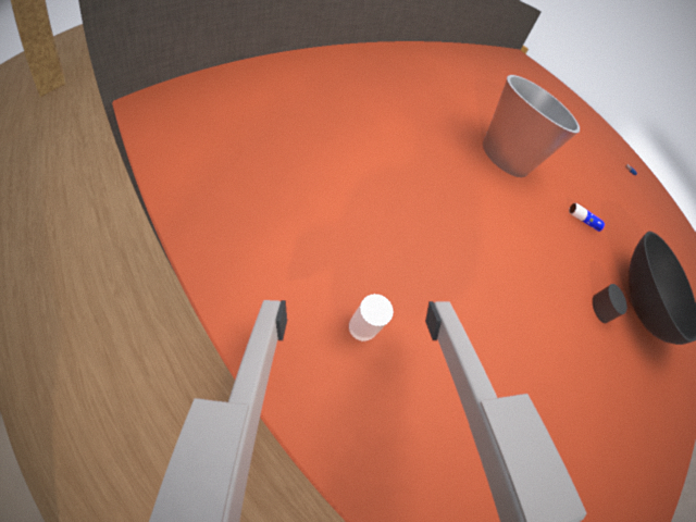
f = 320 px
Q: Next target the battery: what gripper-frame move gets the fingertips there?
A: 26.3 cm to the right; 0.9 cm up; 14.3 cm forward
Q: What distance along the pointing axis separates the jaws from the cylinder?
A: 4.5 cm
Q: How do I reposition the tool tip sideways and up or down so it's aimed at the cylinder?
A: 22.7 cm to the right; 3.9 cm down
